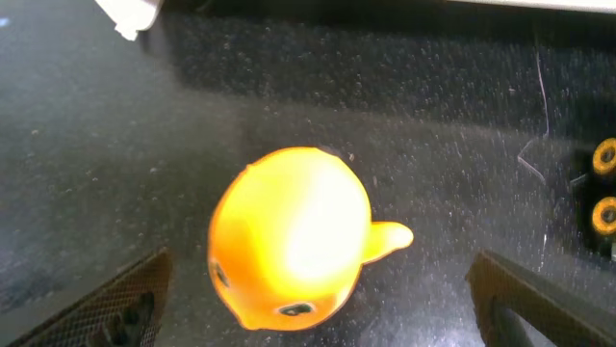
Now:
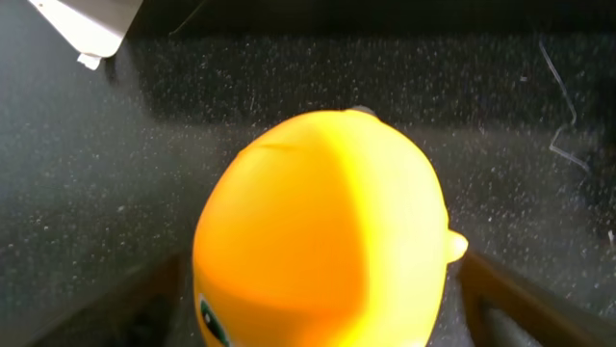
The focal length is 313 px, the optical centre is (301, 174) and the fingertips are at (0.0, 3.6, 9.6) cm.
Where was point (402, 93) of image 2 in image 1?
[399, 92]
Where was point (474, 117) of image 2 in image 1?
[458, 121]
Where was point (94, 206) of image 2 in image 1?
[132, 166]
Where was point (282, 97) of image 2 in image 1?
[293, 85]
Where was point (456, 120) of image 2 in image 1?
[442, 123]
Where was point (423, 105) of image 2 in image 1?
[415, 105]
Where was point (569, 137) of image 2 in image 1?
[536, 149]
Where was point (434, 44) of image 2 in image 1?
[438, 46]
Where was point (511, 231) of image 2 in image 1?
[465, 225]
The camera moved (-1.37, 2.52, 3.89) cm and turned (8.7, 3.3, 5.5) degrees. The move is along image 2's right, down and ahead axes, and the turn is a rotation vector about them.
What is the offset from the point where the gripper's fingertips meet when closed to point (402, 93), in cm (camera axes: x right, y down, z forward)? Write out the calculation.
Match in image 1: (399, 92)
Lens distortion: small
Without the rotation = (399, 92) rotated by (-8.7, -3.3, -5.5) degrees = (371, 134)
Shift in y = 134 − 93 = 41 px
Pixels from centre = 134 − 174 = -40 px
Depth = (focal length × move down − pixels from centre × move ahead) / shift = (313 × 2.52 − (-40) × 3.89) / 41 = (788.76 − (-155.6)) / 41 = 944.36 / 41 = 23.0 cm
Right of the camera = (x − centre x) × depth / focal length = (402 − 301) × 23.0 / 313 = 7.4 cm
Down from the camera = (y − centre y) × depth / focal length = (93 − 174) × 23.0 / 313 = -6.0 cm
Offset = (right, down, depth) − fingertips = (7.4, -6.0, 23.0) − (0.0, 3.6, 9.6) = (7.4, -9.6, 13.4) cm
Is that point where the fingertips would close? no
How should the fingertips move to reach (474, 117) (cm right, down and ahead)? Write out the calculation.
Match in image 1: (458, 121)
Lens distortion: small
Without the rotation = (458, 121) rotated by (-8.7, -3.3, -5.5) degrees = (430, 156)
Shift in x = 430 − 474 = -44 px
Pixels from centre = 430 − 301 = 129 px
Depth = (focal length × move right − pixels from centre × move ahead) / shift = (313 × (-1.37) − 129 × 3.89) / (-44) = (-428.81 − 501.81) / (-44) = -930.62 / (-44) = 21.2 cm
Right of the camera = (x − centre x) × depth / focal length = (474 − 301) × 21.2 / 313 = 11.7 cm
Down from the camera = (y − centre y) × depth / focal length = (117 − 174) × 21.2 / 313 = -3.9 cm
Offset = (right, down, depth) − fingertips = (11.7, -3.9, 21.2) − (0.0, 3.6, 9.6) = (11.7, -7.5, 11.6) cm
Is that point where the fingertips would close? no
